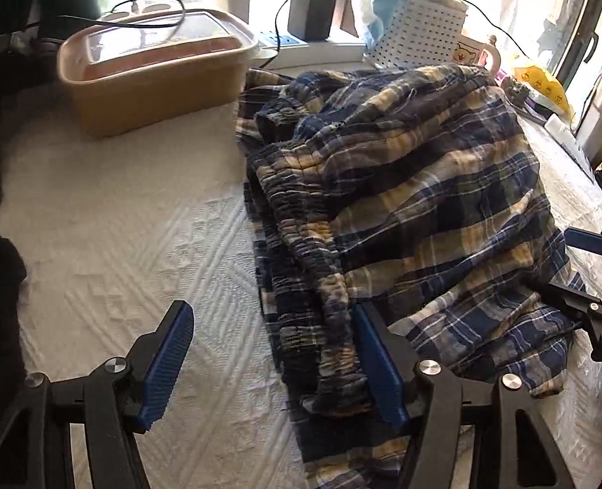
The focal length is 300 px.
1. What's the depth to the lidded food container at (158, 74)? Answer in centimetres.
approx. 16.4 cm
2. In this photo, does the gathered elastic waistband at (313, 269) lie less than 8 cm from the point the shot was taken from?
no
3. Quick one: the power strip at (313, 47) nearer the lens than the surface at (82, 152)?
no
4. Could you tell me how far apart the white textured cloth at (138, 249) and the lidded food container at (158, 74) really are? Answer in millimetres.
approx. 122 mm
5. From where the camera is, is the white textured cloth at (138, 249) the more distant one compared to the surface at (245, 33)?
no
